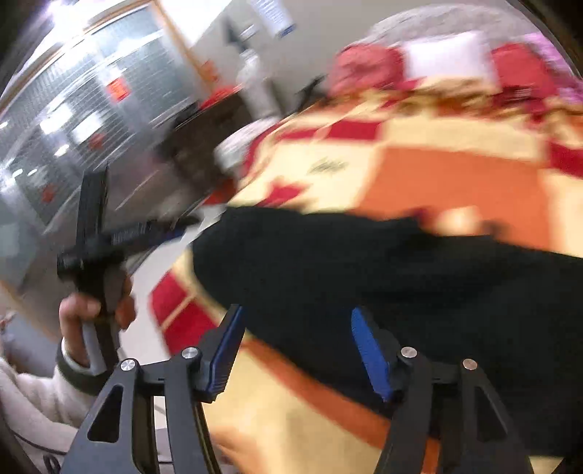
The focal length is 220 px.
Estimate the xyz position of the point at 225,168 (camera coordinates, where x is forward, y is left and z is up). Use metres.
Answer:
(1.412, 0.478, 0.549)

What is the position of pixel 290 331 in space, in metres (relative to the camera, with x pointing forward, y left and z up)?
(0.178, 0.004, -0.069)

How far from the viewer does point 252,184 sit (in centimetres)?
43.0

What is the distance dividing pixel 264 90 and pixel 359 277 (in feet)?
5.03

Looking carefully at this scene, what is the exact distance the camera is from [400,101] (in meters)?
0.58

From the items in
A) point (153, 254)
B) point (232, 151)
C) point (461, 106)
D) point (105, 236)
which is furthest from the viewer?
point (153, 254)

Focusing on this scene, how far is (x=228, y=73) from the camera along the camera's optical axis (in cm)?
166.1

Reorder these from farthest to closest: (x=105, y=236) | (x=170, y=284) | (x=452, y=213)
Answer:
(x=170, y=284)
(x=452, y=213)
(x=105, y=236)

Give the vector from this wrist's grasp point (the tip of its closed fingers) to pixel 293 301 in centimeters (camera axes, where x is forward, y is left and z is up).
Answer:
(6.3, 0.3, -1.0)

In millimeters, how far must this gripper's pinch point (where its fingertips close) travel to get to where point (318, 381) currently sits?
67

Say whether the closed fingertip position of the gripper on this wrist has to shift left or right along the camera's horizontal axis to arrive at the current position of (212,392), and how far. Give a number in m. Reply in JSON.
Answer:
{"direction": "left", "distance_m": 0.028}

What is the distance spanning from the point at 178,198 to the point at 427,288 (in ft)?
8.16

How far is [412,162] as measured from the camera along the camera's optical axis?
248mm

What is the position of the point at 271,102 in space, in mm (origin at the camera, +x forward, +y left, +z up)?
(1293, 164, 998)

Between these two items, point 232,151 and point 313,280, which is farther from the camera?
point 232,151

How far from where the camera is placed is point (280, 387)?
15.3 centimetres

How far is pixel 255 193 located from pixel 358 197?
0.672ft

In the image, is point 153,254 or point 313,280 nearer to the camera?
point 313,280

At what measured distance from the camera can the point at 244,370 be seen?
0.18 m

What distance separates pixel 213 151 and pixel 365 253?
5.989 feet

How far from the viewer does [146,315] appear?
1379mm

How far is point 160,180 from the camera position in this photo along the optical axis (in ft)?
6.42

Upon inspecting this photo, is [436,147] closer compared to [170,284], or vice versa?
[436,147]

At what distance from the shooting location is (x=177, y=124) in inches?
53.85

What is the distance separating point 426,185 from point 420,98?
0.58 m

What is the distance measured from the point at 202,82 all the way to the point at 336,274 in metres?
2.74

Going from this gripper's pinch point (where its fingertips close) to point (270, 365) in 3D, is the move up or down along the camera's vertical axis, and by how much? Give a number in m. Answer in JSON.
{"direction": "down", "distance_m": 0.063}
